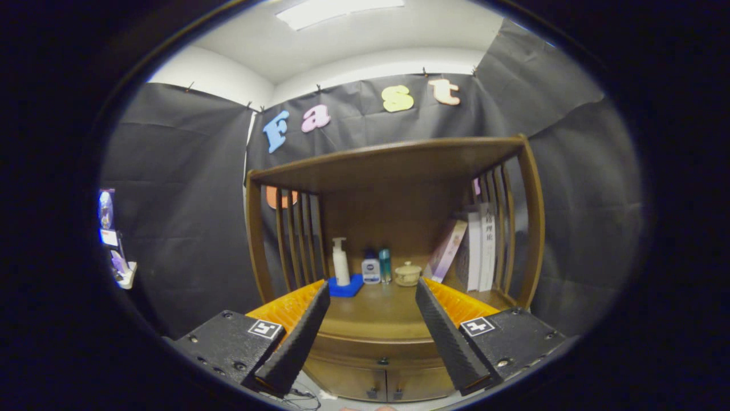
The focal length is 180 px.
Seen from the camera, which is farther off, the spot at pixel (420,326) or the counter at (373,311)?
counter at (373,311)

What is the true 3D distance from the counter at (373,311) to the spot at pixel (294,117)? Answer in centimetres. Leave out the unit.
135.2

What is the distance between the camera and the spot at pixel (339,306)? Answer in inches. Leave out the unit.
16.2

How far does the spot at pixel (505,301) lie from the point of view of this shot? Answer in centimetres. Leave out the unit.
27.7

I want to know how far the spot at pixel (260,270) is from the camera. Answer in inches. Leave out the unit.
12.7

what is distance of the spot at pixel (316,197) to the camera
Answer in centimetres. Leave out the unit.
62.6

